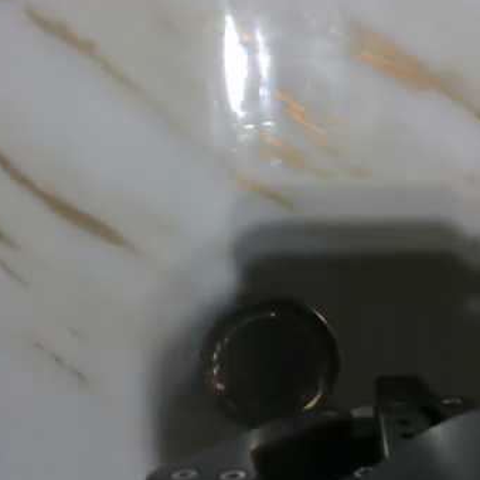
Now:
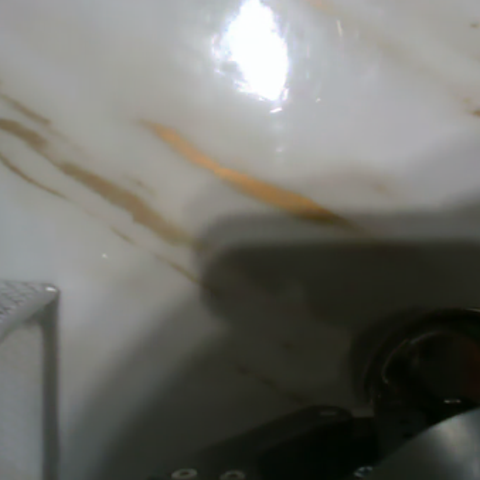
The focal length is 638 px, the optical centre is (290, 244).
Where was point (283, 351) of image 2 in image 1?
[73, 336]
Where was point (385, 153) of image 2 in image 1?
[168, 198]
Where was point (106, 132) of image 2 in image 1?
out of view
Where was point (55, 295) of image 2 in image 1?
out of view
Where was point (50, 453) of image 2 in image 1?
out of view
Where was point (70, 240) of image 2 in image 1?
out of view
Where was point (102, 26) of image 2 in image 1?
out of view
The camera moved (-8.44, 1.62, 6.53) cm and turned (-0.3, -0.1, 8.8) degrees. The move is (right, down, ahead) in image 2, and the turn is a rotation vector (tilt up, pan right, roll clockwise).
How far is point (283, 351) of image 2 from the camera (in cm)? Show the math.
In image 1: (73, 336)
Lens distortion: small
Corrected for the turn = (73, 336) rotated by (0.3, 0.1, -8.8) degrees = (91, 365)
Shift in x = 91 − 283 = -192 px
Pixels from centre = 91 − 290 = -199 px
Depth = (focal length × move right − pixels from centre × move ahead) ÷ shift = (638 × (-8.44) − (-199) × 6.53) ÷ (-192) = (-5384.72 − (-1299.47)) ÷ (-192) = -4085.25 ÷ (-192) = 21.3 cm
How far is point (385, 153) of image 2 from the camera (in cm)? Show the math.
In image 1: (168, 198)
Lens distortion: small
Corrected for the turn = (168, 198) rotated by (0.3, 0.1, -8.8) degrees = (163, 214)
Shift in x = 163 − 385 = -222 px
Pixels from centre = 163 − 290 = -127 px
Depth = (focal length × move right − pixels from centre × move ahead) ÷ shift = (638 × (-8.44) − (-127) × 6.53) ÷ (-222) = (-5384.72 − (-829.31)) ÷ (-222) = -4555.41 ÷ (-222) = 20.5 cm
